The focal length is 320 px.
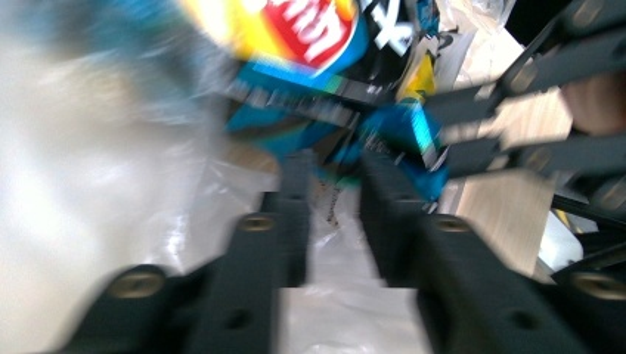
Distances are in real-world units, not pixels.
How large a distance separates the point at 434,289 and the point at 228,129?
0.12m

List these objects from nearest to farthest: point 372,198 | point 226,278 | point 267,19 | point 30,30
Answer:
point 226,278 < point 372,198 < point 267,19 < point 30,30

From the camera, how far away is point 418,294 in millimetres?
72

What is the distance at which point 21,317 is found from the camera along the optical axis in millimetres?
118

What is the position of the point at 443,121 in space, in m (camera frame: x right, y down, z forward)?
(0.038, -0.016, 0.093)

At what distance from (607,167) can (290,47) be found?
11.4cm

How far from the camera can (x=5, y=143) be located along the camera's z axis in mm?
129

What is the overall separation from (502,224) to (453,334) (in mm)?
223

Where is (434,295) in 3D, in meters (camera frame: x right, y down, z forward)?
(0.025, 0.024, 0.065)

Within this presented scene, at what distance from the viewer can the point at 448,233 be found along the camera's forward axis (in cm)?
7.0

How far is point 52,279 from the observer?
12.5 centimetres

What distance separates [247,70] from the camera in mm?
123

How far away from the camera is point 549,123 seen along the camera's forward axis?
1.021 ft

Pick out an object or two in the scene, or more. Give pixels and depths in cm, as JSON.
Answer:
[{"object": "chip bag", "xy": [296, 44], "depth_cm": 12.2}]

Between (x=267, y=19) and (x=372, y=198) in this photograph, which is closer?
(x=372, y=198)

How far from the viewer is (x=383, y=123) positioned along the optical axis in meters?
0.10

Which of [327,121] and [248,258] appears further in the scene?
[327,121]

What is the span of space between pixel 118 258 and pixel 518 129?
1.042ft
